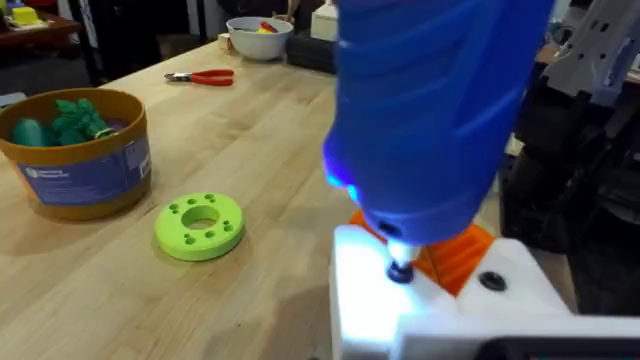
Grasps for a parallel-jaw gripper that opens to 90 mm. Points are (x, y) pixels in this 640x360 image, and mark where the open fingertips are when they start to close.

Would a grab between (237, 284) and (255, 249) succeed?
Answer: No

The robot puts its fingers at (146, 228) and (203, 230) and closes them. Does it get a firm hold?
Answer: No

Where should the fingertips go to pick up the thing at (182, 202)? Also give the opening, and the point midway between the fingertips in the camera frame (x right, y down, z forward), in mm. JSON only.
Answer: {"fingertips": [[198, 276], [199, 224]], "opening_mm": 72, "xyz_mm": [-119, 65, 366]}

